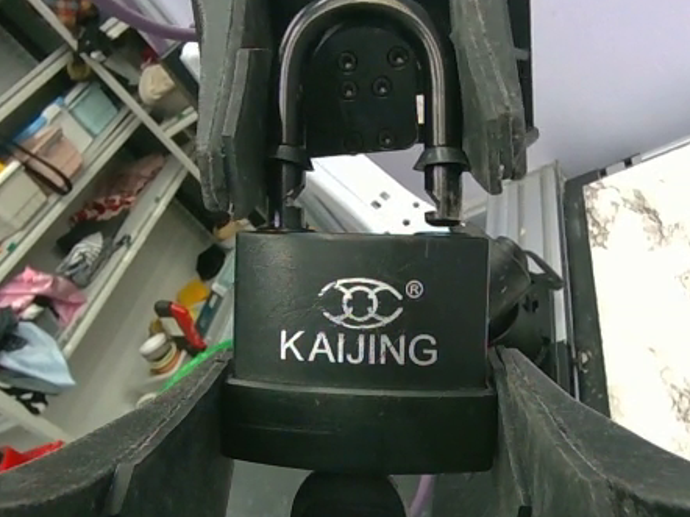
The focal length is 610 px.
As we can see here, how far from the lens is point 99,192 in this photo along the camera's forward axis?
2.705 metres

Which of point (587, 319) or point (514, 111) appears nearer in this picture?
point (514, 111)

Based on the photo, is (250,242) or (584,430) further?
(250,242)

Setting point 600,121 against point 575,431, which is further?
point 600,121

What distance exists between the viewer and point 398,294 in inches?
4.72

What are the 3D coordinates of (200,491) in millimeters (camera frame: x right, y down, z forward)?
(-24, 39, 104)

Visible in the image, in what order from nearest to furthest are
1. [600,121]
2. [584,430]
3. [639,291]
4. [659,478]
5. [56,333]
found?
[659,478], [584,430], [639,291], [600,121], [56,333]

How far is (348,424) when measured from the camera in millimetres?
118

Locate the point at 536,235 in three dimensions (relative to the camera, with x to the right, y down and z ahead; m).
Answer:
(0.214, -0.026, 0.669)

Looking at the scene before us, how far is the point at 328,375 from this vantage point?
0.395ft

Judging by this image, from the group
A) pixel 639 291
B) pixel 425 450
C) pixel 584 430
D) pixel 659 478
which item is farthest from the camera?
pixel 639 291

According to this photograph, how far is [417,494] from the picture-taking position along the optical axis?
20.28 inches

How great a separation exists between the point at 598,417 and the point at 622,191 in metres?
0.601

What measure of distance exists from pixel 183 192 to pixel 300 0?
285.9 cm

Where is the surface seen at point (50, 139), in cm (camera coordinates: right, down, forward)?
(-104.9, -42.3, 229.3)

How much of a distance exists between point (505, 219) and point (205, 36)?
25.08 inches

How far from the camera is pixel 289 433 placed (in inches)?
4.73

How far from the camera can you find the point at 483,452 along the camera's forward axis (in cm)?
11.8

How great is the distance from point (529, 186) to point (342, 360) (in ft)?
2.189

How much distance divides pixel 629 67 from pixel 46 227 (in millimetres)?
2022

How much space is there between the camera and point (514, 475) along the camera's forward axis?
108mm

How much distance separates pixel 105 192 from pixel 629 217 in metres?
2.508

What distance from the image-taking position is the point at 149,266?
109.62 inches
